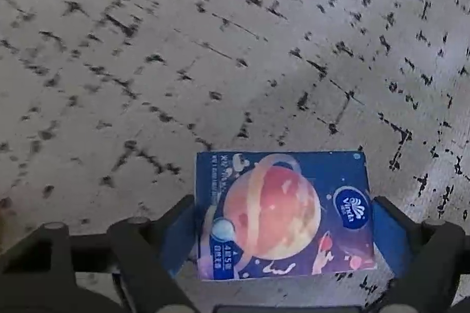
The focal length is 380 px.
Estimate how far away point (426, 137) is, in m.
0.22
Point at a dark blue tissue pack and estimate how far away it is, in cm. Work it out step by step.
Pixel: (272, 213)
Edge pixels: (282, 152), (286, 274)
Size in the image = √((286 - 282)² + (274 - 152)²) = 122 px
Actual size ≈ 4.8 cm
Depth = focal length × actual size / size in the image = 380 × 4.8 / 122 = 15.0 cm
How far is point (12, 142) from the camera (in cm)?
15.4
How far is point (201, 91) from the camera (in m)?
0.19
